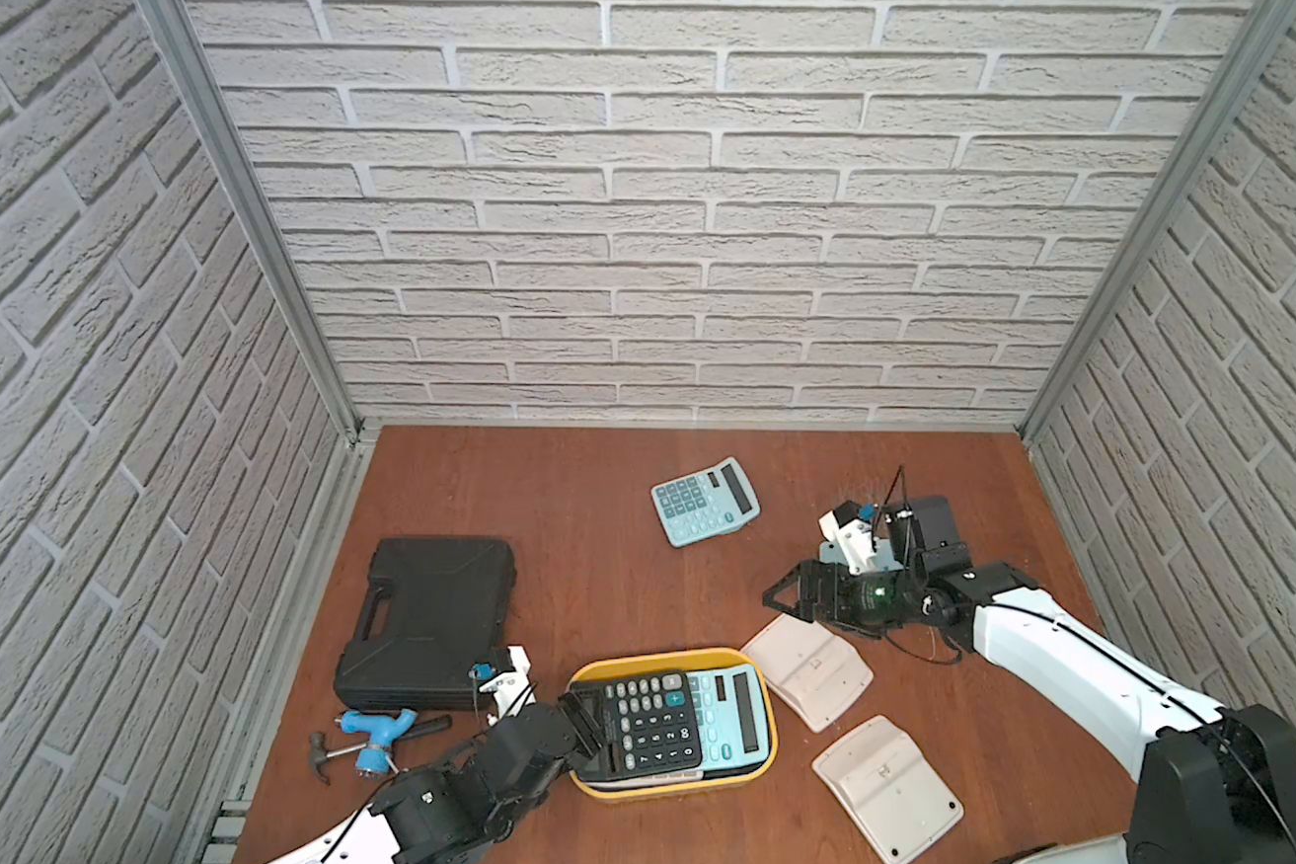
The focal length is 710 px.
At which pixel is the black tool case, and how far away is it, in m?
(434, 607), 0.945 m
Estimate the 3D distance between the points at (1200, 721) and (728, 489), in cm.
71.0
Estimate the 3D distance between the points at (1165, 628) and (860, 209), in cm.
68.8
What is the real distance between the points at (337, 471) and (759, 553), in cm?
72.6
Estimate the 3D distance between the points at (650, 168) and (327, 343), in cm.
58.1
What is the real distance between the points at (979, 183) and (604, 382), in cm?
61.8
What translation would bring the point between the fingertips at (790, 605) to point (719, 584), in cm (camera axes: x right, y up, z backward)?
-7.0, 0.4, -17.7
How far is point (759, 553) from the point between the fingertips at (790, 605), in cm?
21.7
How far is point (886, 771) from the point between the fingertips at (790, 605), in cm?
22.1
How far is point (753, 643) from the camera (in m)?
0.96
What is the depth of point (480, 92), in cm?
85.4
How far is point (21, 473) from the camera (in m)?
0.61
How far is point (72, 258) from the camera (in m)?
0.66
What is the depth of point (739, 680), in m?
0.87
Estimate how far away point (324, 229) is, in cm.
99.3
